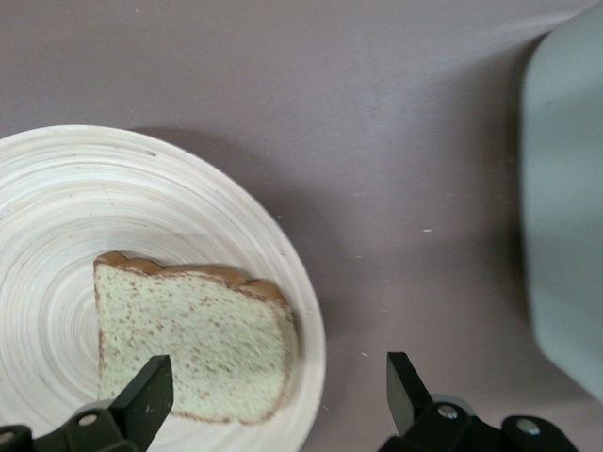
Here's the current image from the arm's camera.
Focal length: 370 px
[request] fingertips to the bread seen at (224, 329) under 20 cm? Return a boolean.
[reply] true
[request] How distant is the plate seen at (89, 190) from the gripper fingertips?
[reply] 17.5 cm away.
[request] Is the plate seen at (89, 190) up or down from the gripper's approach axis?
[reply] Shift up.
